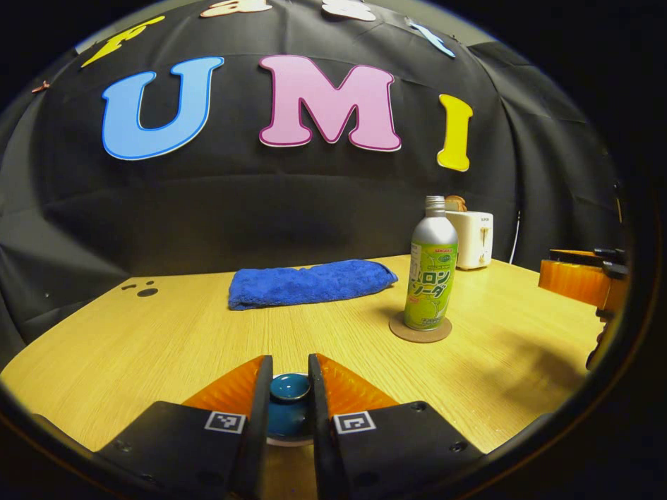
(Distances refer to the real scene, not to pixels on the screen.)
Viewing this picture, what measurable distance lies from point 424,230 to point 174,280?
602 mm

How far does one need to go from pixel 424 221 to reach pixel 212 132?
18.39 inches

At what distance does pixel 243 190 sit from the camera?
47.2cm

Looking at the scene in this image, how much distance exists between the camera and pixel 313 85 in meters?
0.412

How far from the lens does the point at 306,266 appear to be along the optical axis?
59.5cm

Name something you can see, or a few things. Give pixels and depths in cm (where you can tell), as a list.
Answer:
- blue towel (309, 283): 43.9 cm
- blue teacup lid (289, 398): 9.2 cm
- water bottle (430, 268)

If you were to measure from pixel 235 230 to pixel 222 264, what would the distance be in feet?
0.372

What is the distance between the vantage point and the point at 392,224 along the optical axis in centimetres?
63.6

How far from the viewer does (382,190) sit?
22.93 inches

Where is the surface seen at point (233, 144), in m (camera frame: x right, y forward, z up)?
(-0.208, 0.417, 0.273)

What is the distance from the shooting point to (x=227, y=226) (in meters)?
0.494

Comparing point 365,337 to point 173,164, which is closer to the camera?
point 365,337

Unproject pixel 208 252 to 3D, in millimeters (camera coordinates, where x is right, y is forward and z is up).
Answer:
(-312, 507, -5)

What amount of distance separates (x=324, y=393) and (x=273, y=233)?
0.491 m

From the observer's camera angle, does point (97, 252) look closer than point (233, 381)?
No

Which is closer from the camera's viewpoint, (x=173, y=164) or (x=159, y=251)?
(x=173, y=164)

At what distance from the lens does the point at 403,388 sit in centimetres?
17.4

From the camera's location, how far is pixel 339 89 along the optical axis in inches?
17.07
